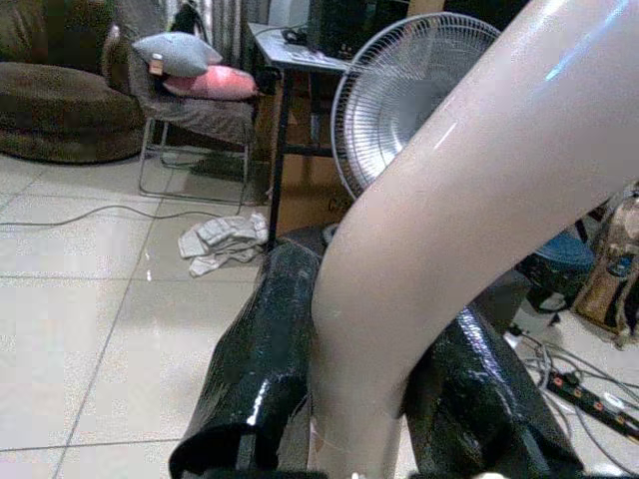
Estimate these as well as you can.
Operator: The spot at (179,254) vs the spot at (58,463): how much deeper into the scene is the first? I need it in millimetres.
Robot: approx. 549 mm
Operator: Relative to the camera, is the spot at (366,60) nearer than the spot at (80,331)? True or false?
Robot: true
Operator: Distance of the spot at (445,40) from the lens? I need it in millimetres.
Robot: approx. 738 mm
Operator: From the camera, how far is the spot at (358,326)? I need it in millimetres.
Robot: approx. 62 mm
Operator: What's the straight distance from the spot at (358,326) over to the spot at (179,254)? I need it in millimetres.
Robot: approx. 1304 mm
Operator: How far from the camera would you say the spot at (586,261) is? I need it in millimetres.
Robot: approx. 1060 mm
Operator: What's the as-the-crow-flies distance from the spot at (80,331) to the spot at (445,40)? I need it in millimetres.
Robot: approx. 1034 mm
Operator: How distant is the spot at (58,463) from the spot at (366,60)? I need it in millimetres.
Robot: approx. 935 mm
